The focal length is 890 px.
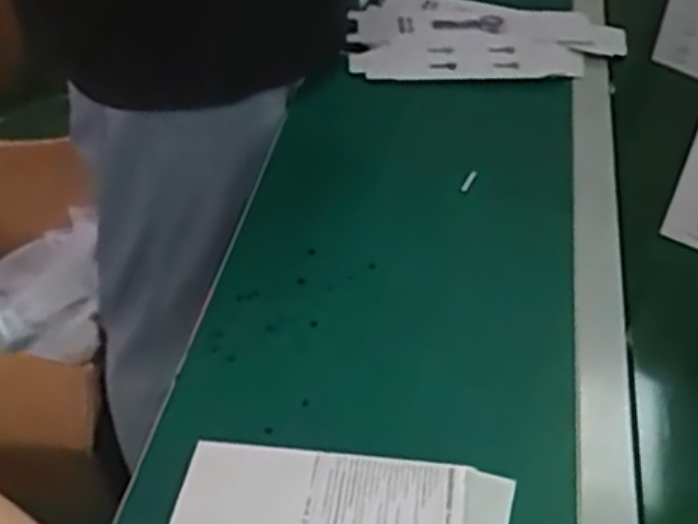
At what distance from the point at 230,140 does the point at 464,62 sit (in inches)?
11.58

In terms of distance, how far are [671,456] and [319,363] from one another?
0.388 meters

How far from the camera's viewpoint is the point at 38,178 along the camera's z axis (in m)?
1.648

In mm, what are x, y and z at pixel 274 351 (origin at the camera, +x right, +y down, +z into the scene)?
(-57, 71, 715)

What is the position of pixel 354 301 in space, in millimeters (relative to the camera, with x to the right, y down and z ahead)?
(5, 33, 742)

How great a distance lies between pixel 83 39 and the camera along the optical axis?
1297mm

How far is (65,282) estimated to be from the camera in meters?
1.669

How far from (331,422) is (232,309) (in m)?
0.123

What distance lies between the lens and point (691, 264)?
817mm

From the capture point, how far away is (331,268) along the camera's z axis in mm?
758

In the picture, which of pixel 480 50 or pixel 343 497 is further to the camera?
pixel 480 50

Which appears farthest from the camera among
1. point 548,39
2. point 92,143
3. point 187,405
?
point 548,39

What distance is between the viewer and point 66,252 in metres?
1.655

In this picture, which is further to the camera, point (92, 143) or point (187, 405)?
point (92, 143)

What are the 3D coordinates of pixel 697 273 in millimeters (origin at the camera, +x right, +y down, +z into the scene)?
(331, 11, 816)

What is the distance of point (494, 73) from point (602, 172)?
0.203m

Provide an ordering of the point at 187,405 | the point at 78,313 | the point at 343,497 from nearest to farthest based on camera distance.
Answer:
the point at 343,497, the point at 187,405, the point at 78,313

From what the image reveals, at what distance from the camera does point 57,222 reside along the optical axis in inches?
65.91

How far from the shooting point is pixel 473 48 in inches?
39.86

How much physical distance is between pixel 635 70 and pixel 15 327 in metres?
1.032

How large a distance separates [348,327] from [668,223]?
12.55 inches

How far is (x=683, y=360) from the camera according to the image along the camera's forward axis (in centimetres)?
84.8

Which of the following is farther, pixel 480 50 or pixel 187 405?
pixel 480 50
